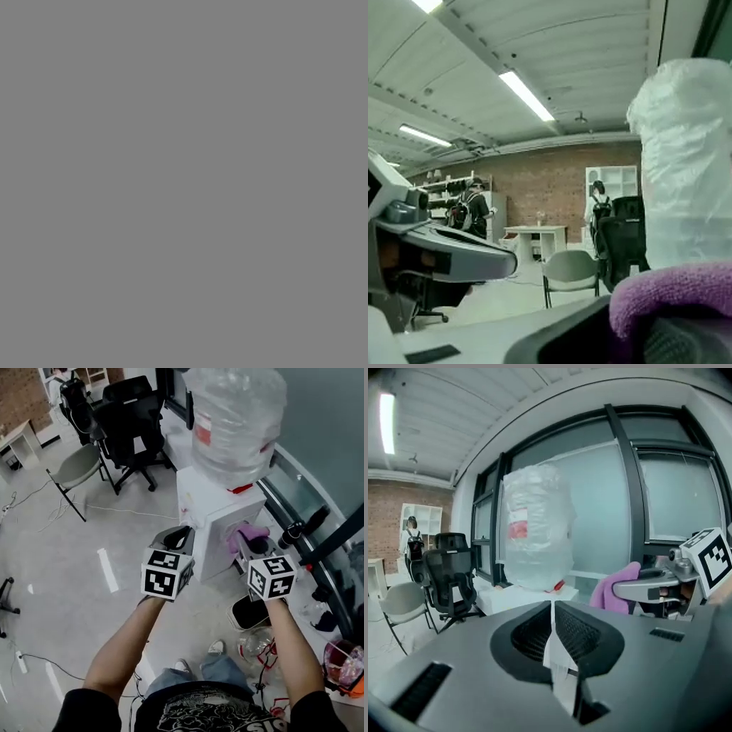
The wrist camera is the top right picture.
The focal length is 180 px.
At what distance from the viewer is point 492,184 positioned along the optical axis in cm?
473.9

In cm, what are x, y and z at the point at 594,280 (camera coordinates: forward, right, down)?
(133.4, 32.4, 82.7)

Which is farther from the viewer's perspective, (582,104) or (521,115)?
(521,115)

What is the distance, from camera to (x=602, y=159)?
3.538 meters

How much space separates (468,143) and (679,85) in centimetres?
502.1

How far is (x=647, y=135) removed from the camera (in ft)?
0.971

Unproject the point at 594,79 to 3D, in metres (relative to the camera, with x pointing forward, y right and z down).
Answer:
(2.374, 0.527, -1.467)

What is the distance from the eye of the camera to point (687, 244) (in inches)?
7.88

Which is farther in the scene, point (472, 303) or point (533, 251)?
point (533, 251)

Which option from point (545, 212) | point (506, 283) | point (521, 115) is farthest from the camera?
point (545, 212)

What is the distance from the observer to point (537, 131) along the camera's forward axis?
407.4 cm

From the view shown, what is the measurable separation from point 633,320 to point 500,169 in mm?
4795

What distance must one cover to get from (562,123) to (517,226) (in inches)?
91.34

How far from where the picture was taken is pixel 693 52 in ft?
3.833

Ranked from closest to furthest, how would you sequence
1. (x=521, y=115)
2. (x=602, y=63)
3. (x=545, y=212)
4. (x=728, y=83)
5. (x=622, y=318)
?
(x=622, y=318)
(x=728, y=83)
(x=602, y=63)
(x=521, y=115)
(x=545, y=212)

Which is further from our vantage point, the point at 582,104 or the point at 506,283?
the point at 582,104

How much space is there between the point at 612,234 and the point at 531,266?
2.564 m

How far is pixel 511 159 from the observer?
456.7cm

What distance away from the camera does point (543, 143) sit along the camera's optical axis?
155.13 inches

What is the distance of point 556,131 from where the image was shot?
3662 millimetres

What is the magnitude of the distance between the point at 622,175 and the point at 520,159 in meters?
2.416

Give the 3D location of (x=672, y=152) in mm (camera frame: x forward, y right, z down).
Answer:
(233, 185, -53)

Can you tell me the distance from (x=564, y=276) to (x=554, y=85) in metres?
2.524
